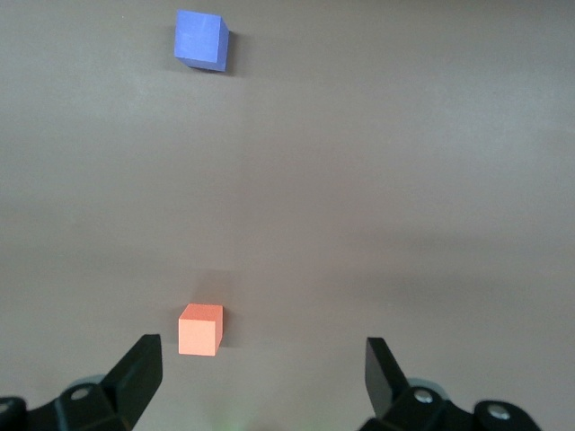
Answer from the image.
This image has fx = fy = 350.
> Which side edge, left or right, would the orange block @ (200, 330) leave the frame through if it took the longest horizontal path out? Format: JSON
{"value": "right"}
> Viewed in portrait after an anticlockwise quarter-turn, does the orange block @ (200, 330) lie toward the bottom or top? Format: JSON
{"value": "bottom"}
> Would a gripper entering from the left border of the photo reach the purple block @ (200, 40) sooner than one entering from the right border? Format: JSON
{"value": "yes"}
